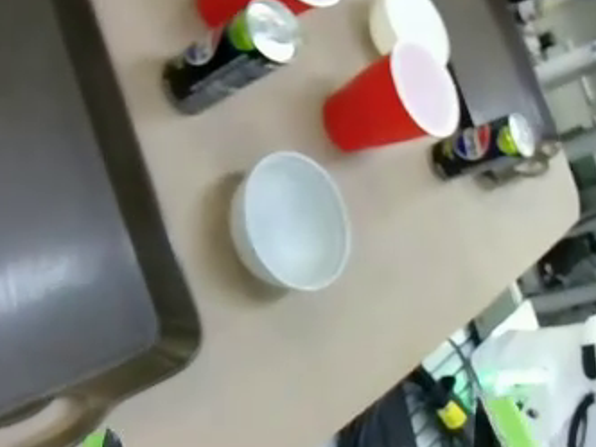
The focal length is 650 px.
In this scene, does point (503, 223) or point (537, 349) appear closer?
point (503, 223)

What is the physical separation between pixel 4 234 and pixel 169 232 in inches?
4.55

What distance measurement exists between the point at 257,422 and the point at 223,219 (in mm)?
166

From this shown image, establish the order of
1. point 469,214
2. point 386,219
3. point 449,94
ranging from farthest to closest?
point 469,214
point 386,219
point 449,94

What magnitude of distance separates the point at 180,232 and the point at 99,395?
0.480 feet

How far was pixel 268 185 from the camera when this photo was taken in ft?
1.743

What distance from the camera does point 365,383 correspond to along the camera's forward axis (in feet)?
1.960

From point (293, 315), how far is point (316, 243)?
65 millimetres

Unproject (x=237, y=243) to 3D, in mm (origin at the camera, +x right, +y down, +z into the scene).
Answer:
(-46, 15, 498)

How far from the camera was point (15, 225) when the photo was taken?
0.398 metres

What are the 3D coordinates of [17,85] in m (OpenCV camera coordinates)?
(-0.195, -0.095, 0.417)

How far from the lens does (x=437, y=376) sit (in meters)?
0.925

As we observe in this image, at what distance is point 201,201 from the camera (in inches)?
20.24

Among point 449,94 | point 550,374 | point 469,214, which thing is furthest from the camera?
point 550,374

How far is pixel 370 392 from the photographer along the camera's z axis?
60.0cm

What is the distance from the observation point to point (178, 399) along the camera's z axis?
45.9 cm

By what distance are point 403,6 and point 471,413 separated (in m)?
0.560

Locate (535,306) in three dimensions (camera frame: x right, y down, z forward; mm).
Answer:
(1027, 365, 2682)

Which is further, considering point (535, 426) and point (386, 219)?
point (535, 426)

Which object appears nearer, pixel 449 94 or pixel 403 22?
pixel 449 94

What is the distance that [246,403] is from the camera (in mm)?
499

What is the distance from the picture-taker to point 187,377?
1.534 ft

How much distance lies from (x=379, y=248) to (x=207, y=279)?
21.9 cm
